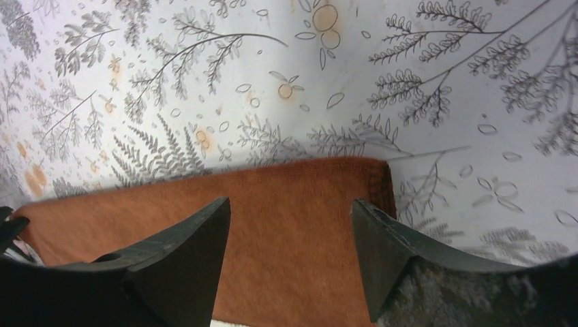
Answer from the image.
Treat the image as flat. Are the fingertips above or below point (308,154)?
below

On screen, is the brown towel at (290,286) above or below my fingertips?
below

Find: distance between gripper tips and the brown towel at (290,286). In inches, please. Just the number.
3.9

